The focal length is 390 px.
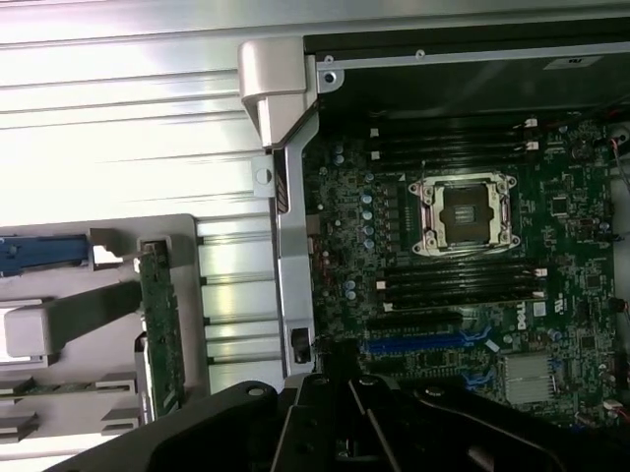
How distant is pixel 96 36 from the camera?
0.368 meters

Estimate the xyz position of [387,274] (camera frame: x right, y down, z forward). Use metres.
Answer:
(0.068, 0.031, 0.358)

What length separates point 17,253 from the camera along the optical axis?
0.253 m

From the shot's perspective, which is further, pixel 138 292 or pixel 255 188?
pixel 138 292

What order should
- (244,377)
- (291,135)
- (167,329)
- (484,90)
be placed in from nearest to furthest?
(291,135) < (484,90) < (167,329) < (244,377)

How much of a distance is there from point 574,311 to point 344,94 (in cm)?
30.0

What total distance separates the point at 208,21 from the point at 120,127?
0.434ft

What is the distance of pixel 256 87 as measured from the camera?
209 mm

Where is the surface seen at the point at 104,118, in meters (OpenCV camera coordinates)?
(-0.202, -0.119, 0.372)

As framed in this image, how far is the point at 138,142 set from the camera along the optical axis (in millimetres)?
373

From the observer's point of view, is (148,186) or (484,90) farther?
(148,186)

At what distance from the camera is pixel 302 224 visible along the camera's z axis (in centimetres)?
22.5

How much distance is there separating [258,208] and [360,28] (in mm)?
198

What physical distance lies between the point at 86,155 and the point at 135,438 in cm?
36.7

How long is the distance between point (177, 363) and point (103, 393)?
0.077 meters

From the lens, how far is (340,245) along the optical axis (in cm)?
36.0

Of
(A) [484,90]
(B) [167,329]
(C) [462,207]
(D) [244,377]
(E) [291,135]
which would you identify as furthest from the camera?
(D) [244,377]

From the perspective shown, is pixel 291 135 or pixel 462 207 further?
pixel 462 207

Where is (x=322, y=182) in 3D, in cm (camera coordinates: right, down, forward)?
(0.8, -5.4, 35.8)

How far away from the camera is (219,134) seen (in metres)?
0.373

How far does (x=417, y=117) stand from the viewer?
0.355m

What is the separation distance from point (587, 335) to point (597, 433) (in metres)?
0.094

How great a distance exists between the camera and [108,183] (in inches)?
14.73
